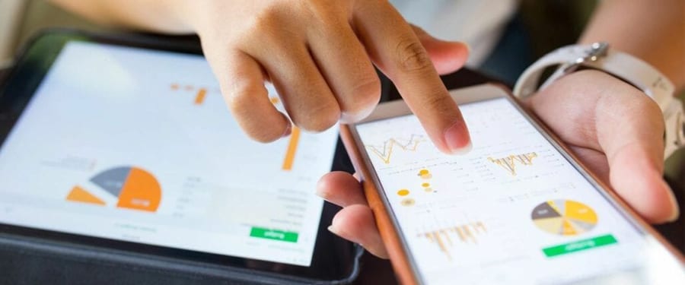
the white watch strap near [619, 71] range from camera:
30.5 centimeters
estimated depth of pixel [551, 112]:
30.1 centimeters
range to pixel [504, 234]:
24.6 centimeters
